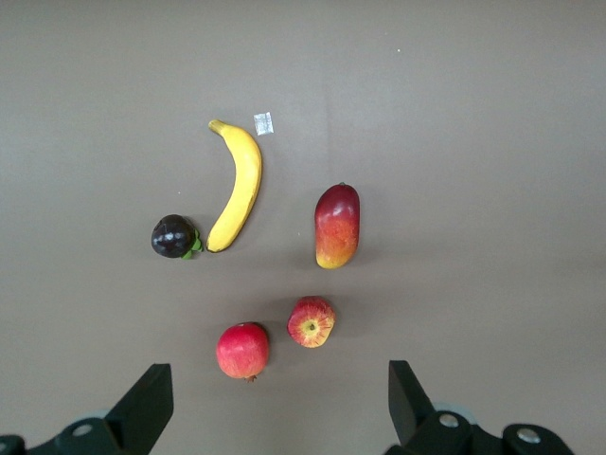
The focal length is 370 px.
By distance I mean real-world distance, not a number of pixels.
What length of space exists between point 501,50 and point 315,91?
26.5 centimetres

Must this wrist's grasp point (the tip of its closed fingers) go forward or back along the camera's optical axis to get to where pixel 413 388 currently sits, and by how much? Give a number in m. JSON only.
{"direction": "back", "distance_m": 0.039}

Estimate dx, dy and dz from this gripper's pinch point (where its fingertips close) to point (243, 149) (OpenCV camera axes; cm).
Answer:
(-7.6, -17.7, 34.8)

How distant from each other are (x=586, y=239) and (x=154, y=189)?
2.141 ft

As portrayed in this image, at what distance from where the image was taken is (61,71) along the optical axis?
53.1 centimetres

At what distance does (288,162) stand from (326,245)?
137 millimetres

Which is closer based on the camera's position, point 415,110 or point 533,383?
point 415,110

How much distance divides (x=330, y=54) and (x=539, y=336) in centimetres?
53.1

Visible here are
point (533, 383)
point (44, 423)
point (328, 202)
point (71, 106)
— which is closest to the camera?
point (328, 202)

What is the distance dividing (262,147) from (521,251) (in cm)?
41.8

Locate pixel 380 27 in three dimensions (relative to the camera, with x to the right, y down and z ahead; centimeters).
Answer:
(10.4, -28.5, 51.0)

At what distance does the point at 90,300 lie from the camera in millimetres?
584

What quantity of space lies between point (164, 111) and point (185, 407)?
474mm

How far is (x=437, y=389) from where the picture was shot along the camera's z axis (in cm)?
58.7

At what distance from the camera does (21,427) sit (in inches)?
24.49

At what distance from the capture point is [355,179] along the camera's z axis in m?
0.542

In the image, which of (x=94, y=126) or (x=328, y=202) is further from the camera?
(x=94, y=126)

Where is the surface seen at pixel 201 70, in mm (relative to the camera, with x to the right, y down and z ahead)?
(-151, -232, 526)

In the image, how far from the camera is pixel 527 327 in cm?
56.7

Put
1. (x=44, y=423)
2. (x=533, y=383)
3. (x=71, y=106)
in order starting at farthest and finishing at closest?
(x=44, y=423), (x=533, y=383), (x=71, y=106)

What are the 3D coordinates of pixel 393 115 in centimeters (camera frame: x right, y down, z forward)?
(12.6, -16.7, 52.7)

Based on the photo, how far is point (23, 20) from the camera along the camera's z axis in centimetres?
52.2

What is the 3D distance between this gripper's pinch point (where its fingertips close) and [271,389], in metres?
0.477

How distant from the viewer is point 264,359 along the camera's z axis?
541 mm

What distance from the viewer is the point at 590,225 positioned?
54.0 cm

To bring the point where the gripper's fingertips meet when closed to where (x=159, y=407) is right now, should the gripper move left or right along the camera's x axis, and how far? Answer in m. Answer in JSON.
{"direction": "left", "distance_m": 0.045}

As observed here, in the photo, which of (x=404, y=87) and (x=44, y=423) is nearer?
(x=404, y=87)
